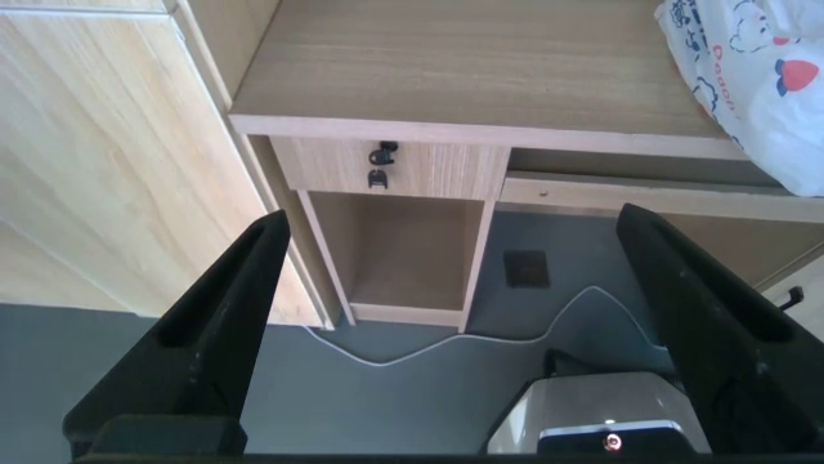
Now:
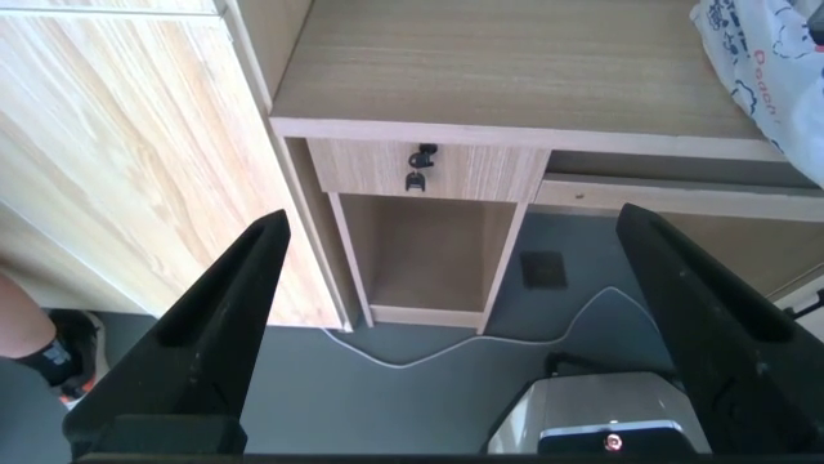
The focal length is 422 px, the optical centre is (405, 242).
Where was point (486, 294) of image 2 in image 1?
[464, 292]
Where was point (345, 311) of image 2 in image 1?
[325, 309]
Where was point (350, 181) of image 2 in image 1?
[316, 178]
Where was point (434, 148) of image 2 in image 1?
[395, 146]
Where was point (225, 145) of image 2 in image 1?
[189, 143]
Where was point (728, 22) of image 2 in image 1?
[689, 19]
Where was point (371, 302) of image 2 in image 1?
[351, 300]
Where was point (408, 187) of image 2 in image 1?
[371, 184]
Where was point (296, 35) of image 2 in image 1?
[261, 34]
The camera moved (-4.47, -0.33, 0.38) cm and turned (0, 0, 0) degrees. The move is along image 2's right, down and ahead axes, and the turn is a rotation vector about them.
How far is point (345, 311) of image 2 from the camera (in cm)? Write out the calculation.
Same point in image 1: (325, 309)
Lens distortion: small
Without the rotation = (325, 309) rotated by (0, 0, 0) degrees = (325, 309)
Parallax in x = 325 − 345 = -20 px
Pixels from centre = 325 − 405 = -80 px
Depth = (focal length × move right − pixels from centre × move ahead) / parallax = (422 × (-4.47) − (-80) × 0.38) / (-20) = (-1886.34 − (-30.4)) / (-20) = -1855.94 / (-20) = 92.8 cm
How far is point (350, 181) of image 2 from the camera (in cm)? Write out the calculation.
Same point in image 1: (316, 178)
Lens distortion: small
Without the rotation = (316, 178) rotated by (0, 0, 0) degrees = (316, 178)
Parallax in x = 316 − 350 = -34 px
Pixels from centre = 316 − 405 = -89 px
Depth = (focal length × move right − pixels from centre × move ahead) / parallax = (422 × (-4.47) − (-89) × 0.38) / (-34) = (-1886.34 − (-33.82)) / (-34) = -1852.52 / (-34) = 54.5 cm
